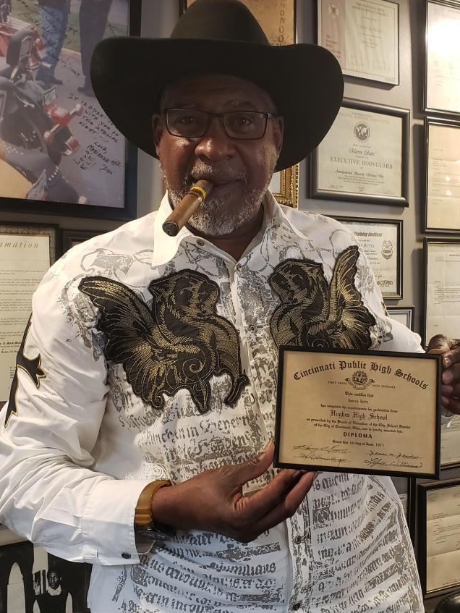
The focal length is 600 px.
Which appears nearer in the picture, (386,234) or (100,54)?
(100,54)

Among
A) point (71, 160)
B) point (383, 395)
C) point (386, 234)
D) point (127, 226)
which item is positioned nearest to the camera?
point (383, 395)

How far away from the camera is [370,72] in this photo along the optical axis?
5.42 ft

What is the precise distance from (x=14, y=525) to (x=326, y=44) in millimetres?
1349

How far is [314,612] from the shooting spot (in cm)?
84

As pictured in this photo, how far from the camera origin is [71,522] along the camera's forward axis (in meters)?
0.80

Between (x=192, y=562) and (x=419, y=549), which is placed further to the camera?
(x=419, y=549)

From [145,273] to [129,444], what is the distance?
258 millimetres

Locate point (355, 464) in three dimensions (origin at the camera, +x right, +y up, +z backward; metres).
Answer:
(0.14, -0.17, -0.65)

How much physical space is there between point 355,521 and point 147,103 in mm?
781

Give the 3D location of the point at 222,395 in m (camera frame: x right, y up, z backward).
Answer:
(-0.01, -0.13, -0.88)

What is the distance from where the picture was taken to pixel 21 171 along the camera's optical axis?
126 cm

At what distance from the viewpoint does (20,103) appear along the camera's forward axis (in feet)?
4.14

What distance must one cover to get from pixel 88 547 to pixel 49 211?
0.74m

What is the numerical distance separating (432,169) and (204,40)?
1.06 m

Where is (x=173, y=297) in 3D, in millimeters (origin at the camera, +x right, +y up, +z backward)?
(-86, 13, -918)

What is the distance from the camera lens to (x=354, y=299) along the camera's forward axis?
100 cm

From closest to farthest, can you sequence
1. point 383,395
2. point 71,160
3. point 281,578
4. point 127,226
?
point 383,395 < point 281,578 < point 127,226 < point 71,160

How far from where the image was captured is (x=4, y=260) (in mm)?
1255

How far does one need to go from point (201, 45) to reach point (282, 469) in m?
0.62

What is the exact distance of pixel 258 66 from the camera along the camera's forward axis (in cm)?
95

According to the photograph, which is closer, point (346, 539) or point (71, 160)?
point (346, 539)

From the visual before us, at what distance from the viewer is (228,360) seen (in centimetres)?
89
